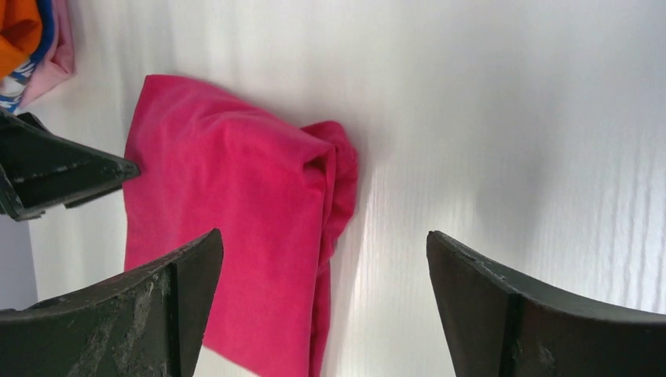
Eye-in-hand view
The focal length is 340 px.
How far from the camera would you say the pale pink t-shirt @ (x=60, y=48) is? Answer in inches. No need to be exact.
16

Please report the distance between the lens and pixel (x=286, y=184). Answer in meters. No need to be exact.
0.22

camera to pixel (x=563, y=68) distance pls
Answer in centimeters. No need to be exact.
16

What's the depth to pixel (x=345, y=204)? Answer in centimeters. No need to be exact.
22

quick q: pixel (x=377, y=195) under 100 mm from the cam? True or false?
false

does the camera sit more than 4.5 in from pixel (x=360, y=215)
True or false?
true

